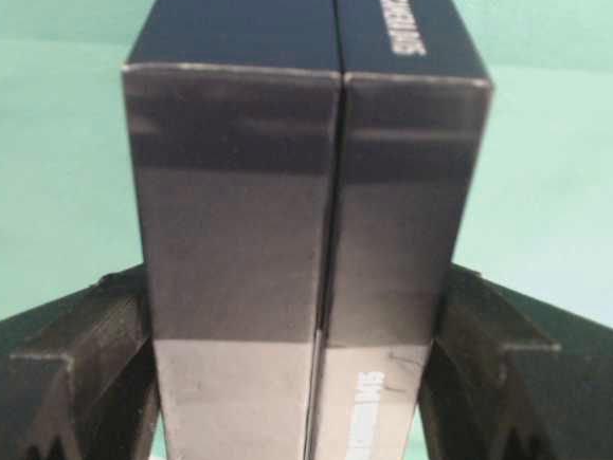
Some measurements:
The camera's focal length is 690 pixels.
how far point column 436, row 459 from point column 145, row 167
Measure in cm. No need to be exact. ~7 cm
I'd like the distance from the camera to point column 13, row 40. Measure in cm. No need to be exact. ~25 cm
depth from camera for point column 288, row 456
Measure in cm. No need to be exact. ~14 cm
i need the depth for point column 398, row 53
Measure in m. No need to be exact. ~0.10 m
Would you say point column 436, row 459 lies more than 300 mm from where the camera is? no
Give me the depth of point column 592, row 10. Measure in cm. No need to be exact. ~26 cm
